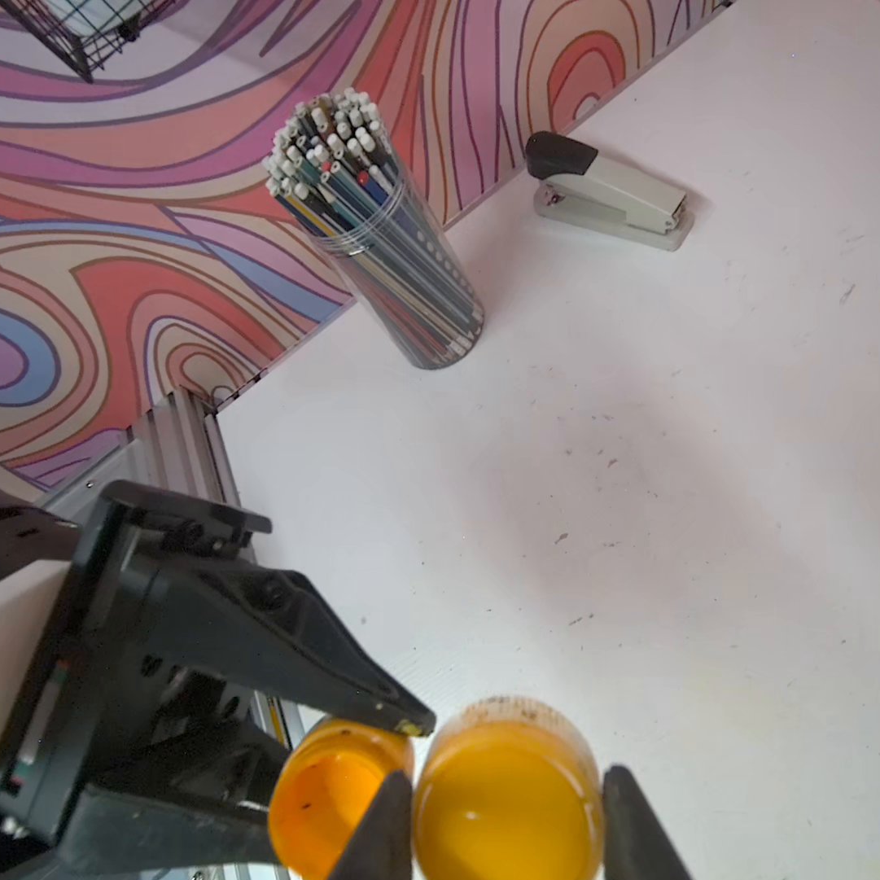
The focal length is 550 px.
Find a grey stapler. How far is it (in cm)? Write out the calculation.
Position in the image: (597, 194)
Endpoints: (527, 167), (690, 224)
Span in pixels = sqrt((690 - 527)^2 + (224 - 167)^2) = 173 px
True span ≈ 14.8 cm
Distance = focal length * true span / span in pixels = 550 * 14.8 / 173 = 47.1 cm
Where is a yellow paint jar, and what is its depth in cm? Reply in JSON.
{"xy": [510, 816], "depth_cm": 8.8}
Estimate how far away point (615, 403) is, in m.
0.42
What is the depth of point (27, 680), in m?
0.14
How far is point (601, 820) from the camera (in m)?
0.09
